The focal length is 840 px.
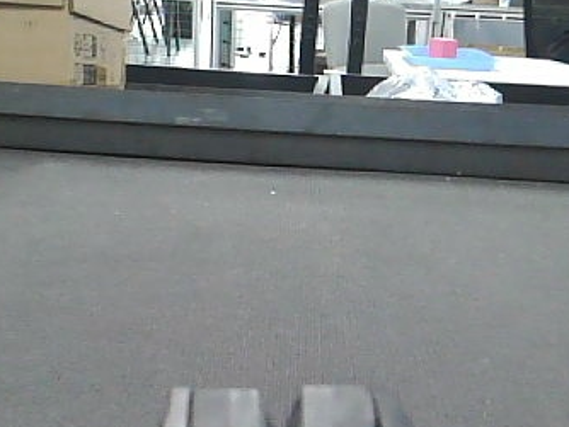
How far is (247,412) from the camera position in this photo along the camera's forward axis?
10.1 cm

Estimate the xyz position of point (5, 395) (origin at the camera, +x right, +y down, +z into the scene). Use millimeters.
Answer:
(-145, 95, 440)

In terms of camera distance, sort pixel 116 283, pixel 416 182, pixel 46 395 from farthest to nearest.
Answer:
pixel 416 182, pixel 116 283, pixel 46 395

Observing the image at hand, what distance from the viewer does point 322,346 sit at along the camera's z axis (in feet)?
1.68

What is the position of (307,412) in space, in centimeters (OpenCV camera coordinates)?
(0.3, 2.4, 10.1)

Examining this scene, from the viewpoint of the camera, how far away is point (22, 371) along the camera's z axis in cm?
46.7

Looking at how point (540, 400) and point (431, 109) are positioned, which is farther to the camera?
point (431, 109)

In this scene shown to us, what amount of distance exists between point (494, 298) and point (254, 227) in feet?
0.73

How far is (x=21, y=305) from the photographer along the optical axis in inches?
21.75

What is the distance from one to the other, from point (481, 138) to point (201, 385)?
1.794 feet

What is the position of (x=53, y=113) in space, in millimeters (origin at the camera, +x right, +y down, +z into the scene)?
(-255, -111, 937)

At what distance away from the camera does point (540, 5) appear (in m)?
2.89

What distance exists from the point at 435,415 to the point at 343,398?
358 millimetres

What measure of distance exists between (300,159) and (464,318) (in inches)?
16.10

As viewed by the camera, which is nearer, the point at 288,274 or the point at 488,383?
the point at 488,383

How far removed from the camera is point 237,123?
924 millimetres

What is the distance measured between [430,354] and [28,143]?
60.7cm

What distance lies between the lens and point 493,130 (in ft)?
2.98

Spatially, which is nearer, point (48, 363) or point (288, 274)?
point (48, 363)

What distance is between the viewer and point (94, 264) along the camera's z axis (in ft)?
2.06

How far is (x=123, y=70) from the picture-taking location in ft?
3.81

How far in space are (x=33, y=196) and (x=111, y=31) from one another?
361mm

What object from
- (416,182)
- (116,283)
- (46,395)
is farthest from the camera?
(416,182)
